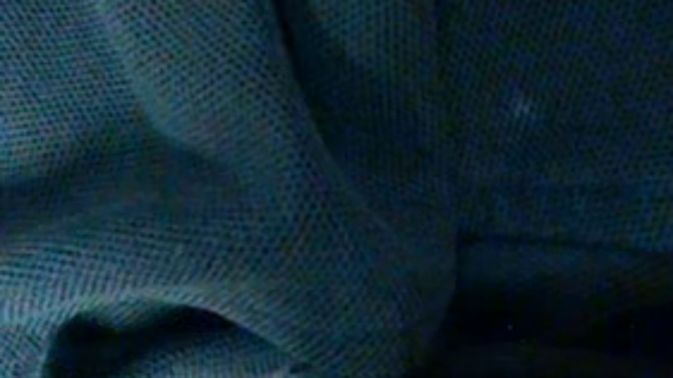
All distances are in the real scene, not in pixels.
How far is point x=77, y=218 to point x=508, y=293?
5.8 cm
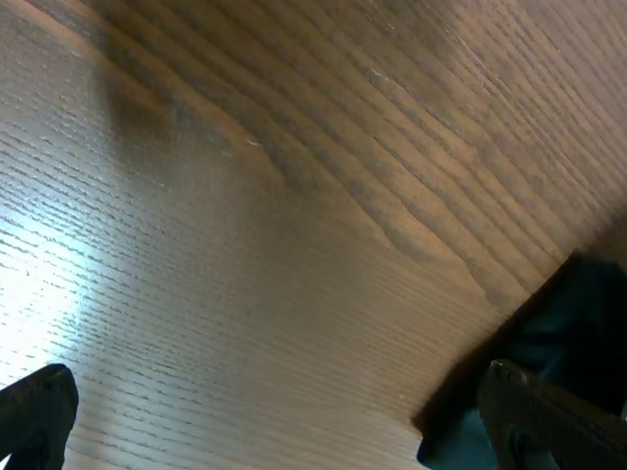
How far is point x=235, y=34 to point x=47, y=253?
12.6 cm
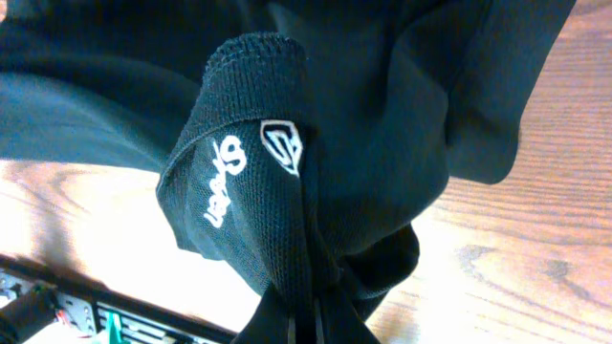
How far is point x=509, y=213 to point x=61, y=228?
59.3 cm
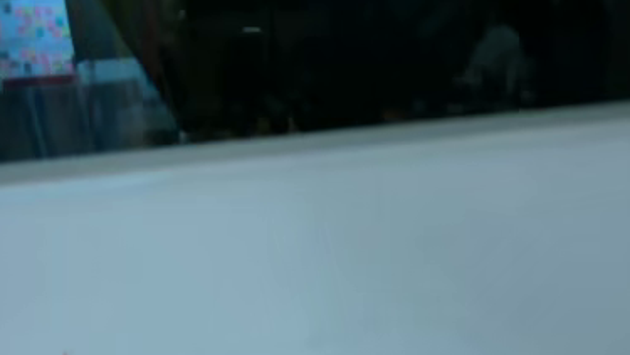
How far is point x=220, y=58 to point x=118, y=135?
13.7 cm
